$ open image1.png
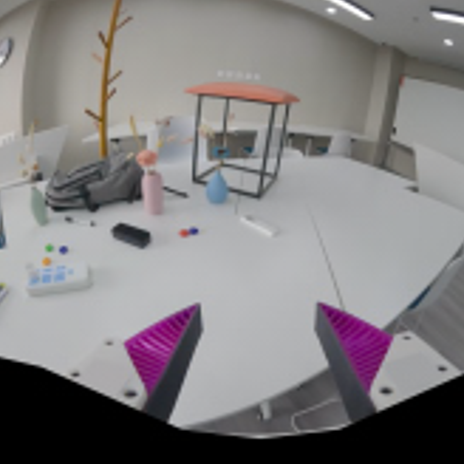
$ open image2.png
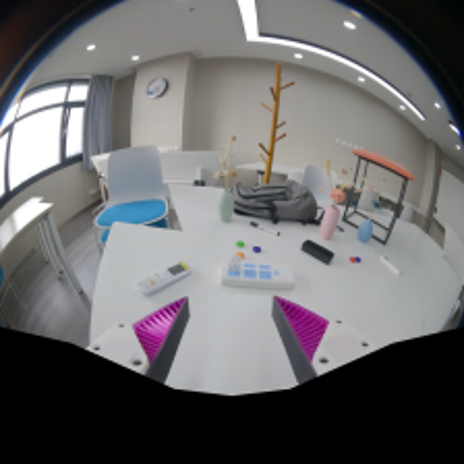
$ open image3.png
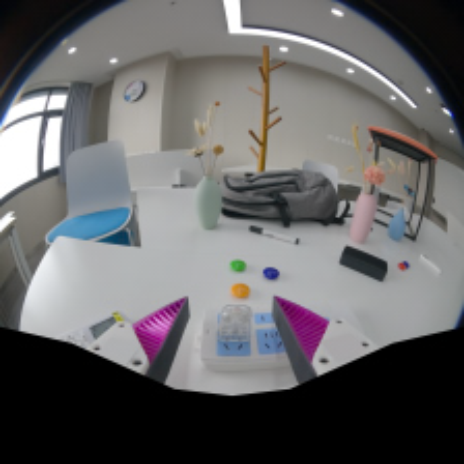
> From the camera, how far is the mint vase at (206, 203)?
0.477 metres
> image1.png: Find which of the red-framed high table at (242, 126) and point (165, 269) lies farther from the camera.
the red-framed high table at (242, 126)
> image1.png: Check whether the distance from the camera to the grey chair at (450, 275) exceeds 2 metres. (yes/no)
no
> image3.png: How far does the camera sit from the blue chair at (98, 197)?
0.763 metres
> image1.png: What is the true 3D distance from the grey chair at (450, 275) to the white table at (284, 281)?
0.954 metres
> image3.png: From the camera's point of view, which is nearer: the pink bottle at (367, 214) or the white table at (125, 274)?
the white table
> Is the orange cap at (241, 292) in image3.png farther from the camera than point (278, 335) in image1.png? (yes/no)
no
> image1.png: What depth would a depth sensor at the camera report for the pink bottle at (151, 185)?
0.831 metres
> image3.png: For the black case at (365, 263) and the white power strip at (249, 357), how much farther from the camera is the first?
0.166 metres
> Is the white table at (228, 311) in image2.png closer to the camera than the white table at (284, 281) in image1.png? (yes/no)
yes
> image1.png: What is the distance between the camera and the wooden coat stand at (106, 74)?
1.075 metres
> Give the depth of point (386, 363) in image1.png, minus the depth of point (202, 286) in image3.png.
-0.225 metres
